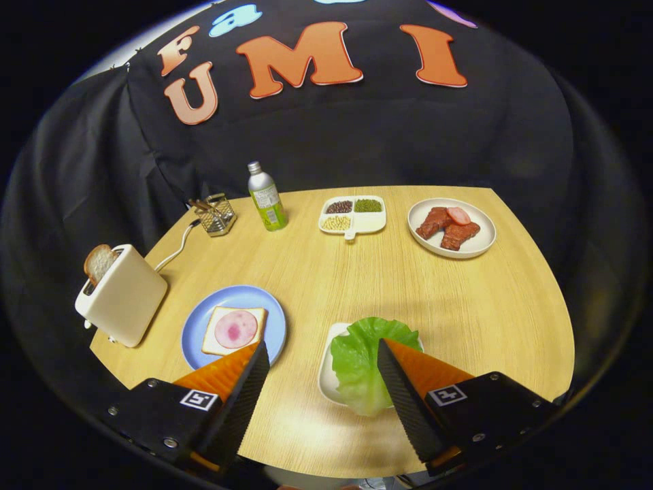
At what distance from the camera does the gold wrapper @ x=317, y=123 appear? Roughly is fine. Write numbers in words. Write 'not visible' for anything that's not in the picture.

not visible

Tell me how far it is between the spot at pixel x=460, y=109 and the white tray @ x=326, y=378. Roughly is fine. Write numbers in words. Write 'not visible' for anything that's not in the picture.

seventy-seven centimetres

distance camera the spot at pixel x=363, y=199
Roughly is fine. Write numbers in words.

fifty-seven centimetres

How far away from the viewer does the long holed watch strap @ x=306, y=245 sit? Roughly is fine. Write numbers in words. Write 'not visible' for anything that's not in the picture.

not visible

